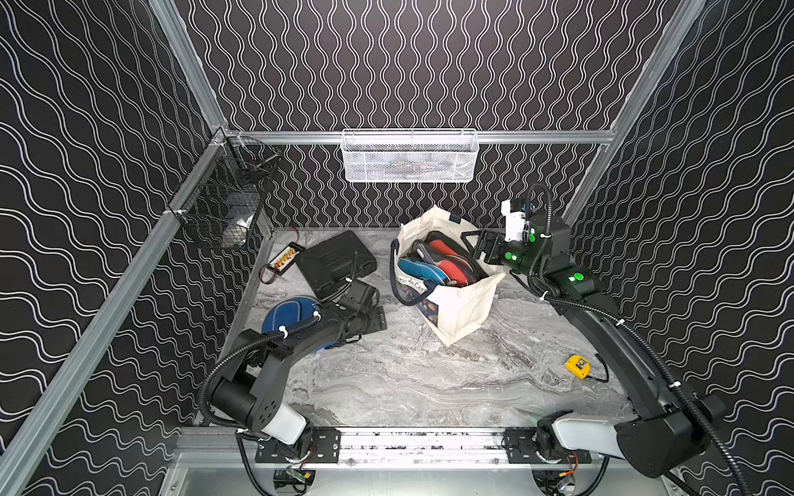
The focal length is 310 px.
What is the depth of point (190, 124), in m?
0.822
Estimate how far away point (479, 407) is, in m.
0.822
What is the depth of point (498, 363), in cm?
89.5
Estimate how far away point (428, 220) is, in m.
0.962
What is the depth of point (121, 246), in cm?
60.6
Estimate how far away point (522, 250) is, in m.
0.611
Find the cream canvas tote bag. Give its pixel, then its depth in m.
(436, 268), 0.878 m
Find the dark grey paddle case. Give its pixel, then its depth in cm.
(439, 246), 99.4 cm
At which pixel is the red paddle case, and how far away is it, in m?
(458, 268), 0.878 m
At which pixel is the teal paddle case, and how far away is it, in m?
(414, 268), 0.955 m
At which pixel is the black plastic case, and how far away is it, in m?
(320, 264), 1.047 m
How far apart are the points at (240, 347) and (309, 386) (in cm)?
44.0
